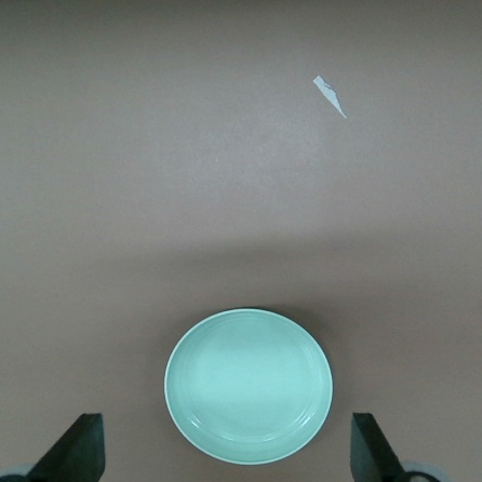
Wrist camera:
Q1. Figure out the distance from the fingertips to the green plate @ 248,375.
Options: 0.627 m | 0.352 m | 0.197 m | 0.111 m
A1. 0.352 m

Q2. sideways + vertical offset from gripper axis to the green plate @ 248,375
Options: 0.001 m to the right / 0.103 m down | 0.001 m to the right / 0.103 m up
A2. 0.001 m to the right / 0.103 m down

